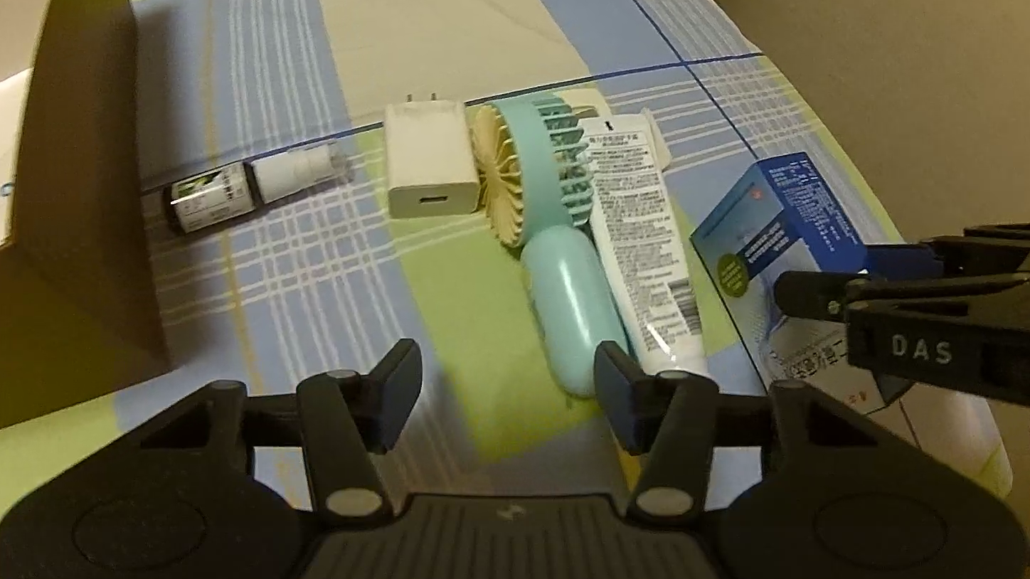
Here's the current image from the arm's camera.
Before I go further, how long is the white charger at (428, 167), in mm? 56 mm
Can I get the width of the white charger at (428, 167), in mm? 40 mm
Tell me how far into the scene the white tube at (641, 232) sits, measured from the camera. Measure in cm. 22.9 cm
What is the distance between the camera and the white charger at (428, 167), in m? 0.234 m
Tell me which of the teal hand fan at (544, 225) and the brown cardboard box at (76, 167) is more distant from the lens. the teal hand fan
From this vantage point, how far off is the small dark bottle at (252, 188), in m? 0.222 m
